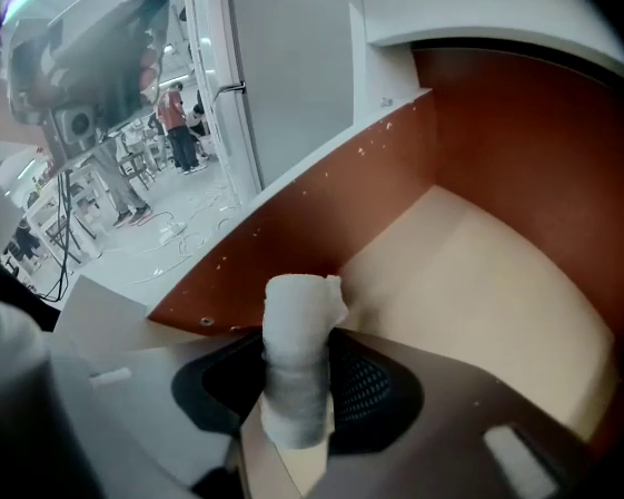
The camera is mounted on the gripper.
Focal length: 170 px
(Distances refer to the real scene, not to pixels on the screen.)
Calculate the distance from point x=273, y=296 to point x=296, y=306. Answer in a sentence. The vector from point x=273, y=296 to point x=296, y=306 has a length of 15 mm.
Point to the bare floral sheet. I can't see the bare floral sheet here.
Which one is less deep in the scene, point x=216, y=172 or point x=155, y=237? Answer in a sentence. Of point x=216, y=172 and point x=155, y=237, nearest the camera position is point x=155, y=237.
